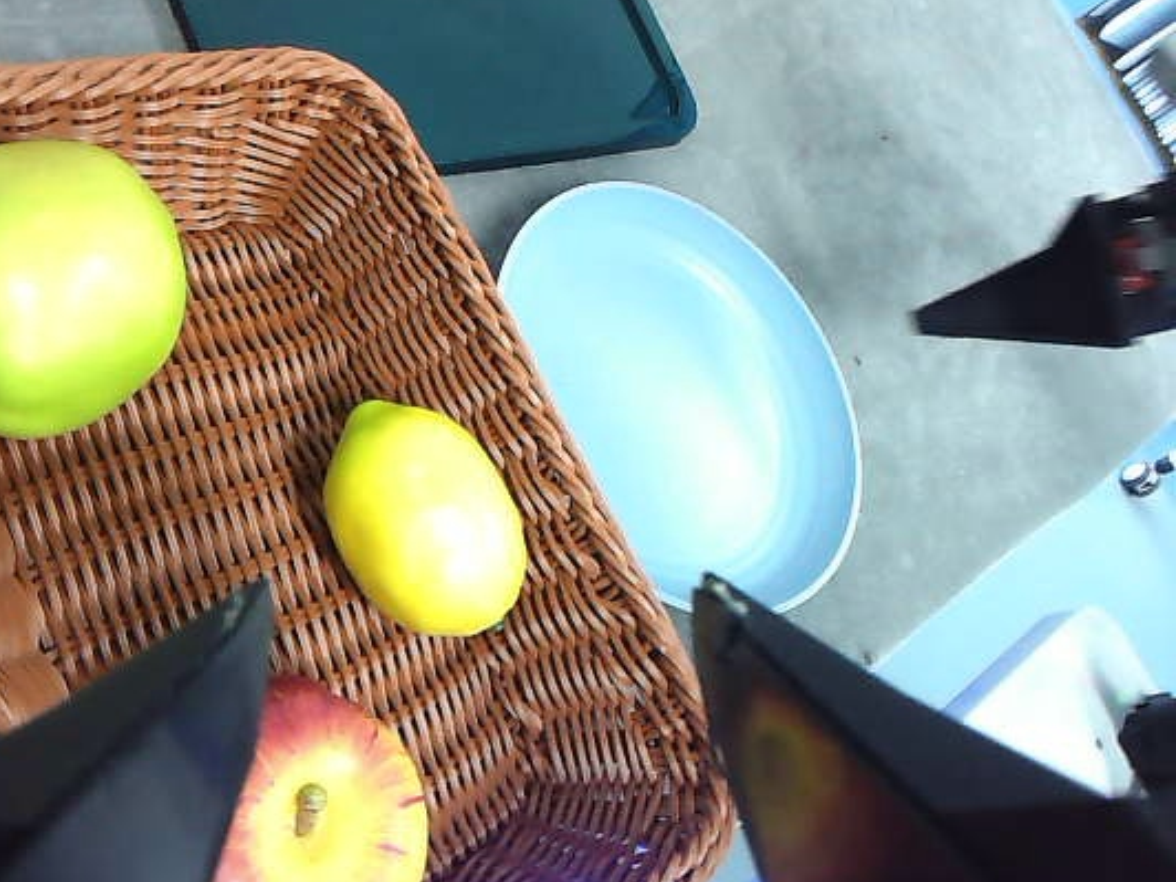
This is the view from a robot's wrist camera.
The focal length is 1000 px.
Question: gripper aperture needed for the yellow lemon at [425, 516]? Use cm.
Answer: approx. 5.5 centimeters

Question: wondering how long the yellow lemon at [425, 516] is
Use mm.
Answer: approx. 78 millimeters

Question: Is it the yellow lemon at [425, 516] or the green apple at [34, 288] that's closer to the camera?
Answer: the green apple

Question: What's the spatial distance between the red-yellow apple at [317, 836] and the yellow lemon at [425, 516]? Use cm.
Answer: approx. 9.4 centimeters

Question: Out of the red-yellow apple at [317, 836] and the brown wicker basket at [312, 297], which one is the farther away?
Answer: the brown wicker basket

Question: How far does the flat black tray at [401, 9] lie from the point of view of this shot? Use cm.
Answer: approx. 46.4 centimeters

